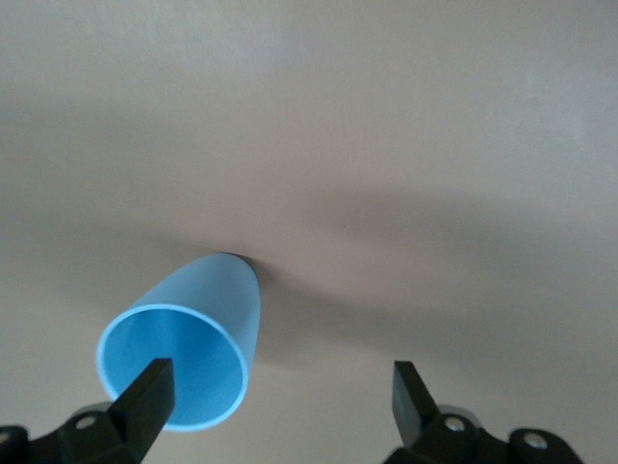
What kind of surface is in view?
A plain, smooth, light greyish surface

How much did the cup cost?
I can't tell the cup's price from a photo.

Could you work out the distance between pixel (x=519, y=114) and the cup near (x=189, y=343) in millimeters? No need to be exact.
Looks like 270 mm.

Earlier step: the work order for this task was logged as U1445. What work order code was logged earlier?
U1445

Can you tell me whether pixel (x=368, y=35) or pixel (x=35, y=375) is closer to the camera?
Pixel (x=368, y=35) is nearer.

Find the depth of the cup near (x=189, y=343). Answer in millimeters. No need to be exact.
The cup near (x=189, y=343) sits about 259 mm away.

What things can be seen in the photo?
A blue cup and two black gripper fingers

